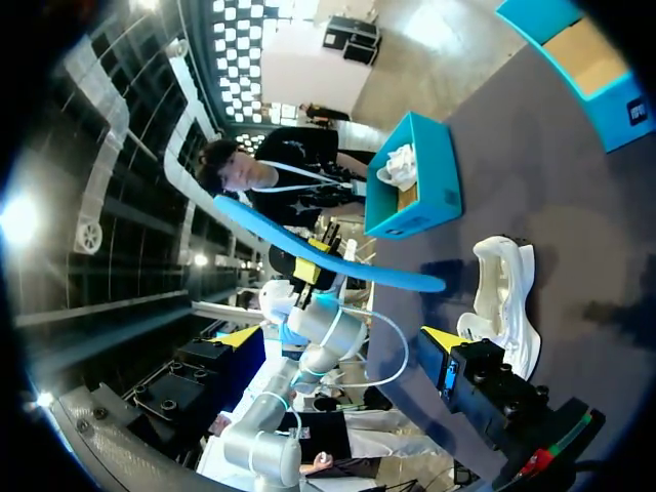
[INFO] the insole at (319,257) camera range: 18 cm
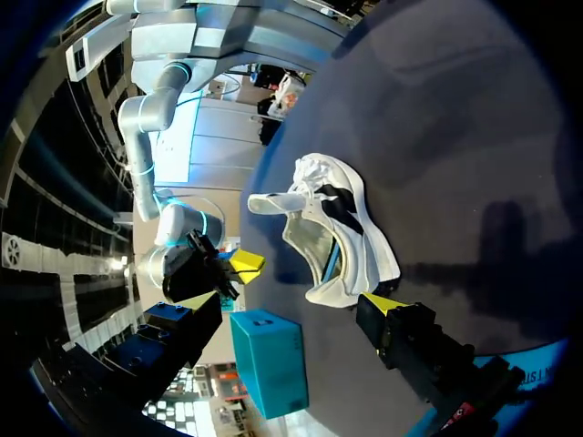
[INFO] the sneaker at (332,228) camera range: 23 cm
